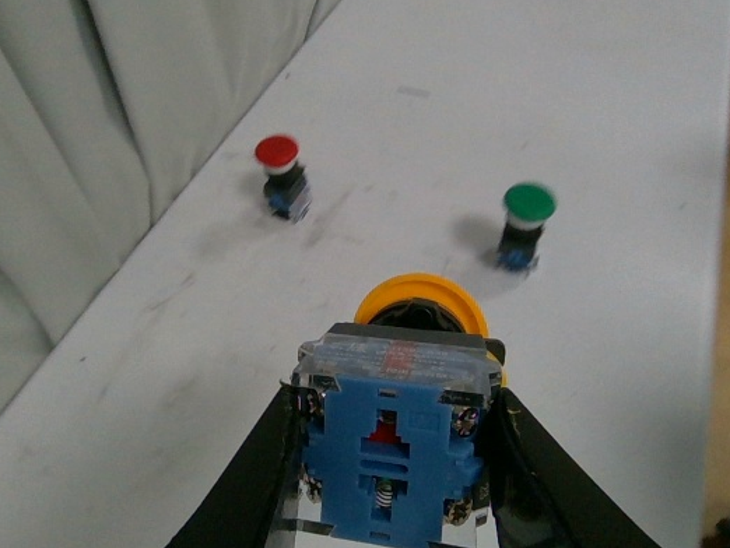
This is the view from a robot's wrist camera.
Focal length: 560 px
The surface at x=238, y=496 and the yellow cap located at x=418, y=308 are 7.5 cm apart.
The surface at x=269, y=232 and the surface at x=259, y=63 are 21.0 cm apart.
Looking at the surface at x=70, y=327 and the yellow cap located at x=418, y=308, the camera sits closer to the yellow cap located at x=418, y=308.
From the lens, the surface at x=269, y=232 is about 51.7 cm away.
Between the surface at x=455, y=543 and the surface at x=62, y=164, the one that lies farther from the camera is the surface at x=62, y=164.
The depth of the surface at x=259, y=63 is 60.0 cm.
